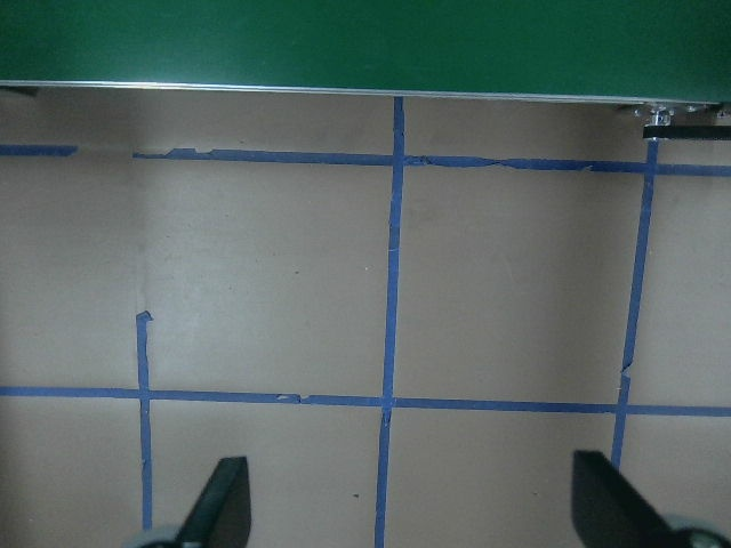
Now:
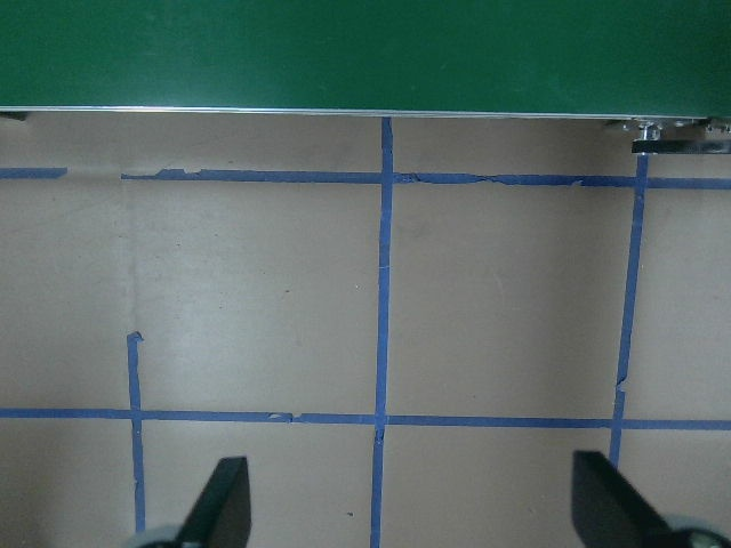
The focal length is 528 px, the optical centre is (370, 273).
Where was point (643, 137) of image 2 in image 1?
[654, 122]
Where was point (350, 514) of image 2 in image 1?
[356, 496]
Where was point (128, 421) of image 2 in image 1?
[136, 401]
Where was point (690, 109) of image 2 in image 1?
[701, 93]
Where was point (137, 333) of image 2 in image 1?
[147, 313]
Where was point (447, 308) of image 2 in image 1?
[455, 292]
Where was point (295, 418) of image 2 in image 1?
[303, 399]
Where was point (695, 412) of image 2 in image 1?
[699, 398]
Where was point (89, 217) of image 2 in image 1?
[100, 196]
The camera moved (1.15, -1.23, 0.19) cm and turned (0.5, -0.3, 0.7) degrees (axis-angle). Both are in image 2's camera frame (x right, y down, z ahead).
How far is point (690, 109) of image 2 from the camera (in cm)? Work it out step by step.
Same point in image 1: (701, 93)
Lens distortion: small
Without the rotation = (701, 93) rotated by (-0.5, 0.3, -0.7) degrees = (702, 94)
Shift in y = 94 - 109 = -15 px
Pixels from centre = 94 - 273 = -179 px
Depth = (focal length · move down - pixels from centre · move ahead) / shift = (528 · (-1.23) - (-179) · 0.19) / (-15) = (-649.44 - (-34.01)) / (-15) = -615.43 / (-15) = 41.0 cm
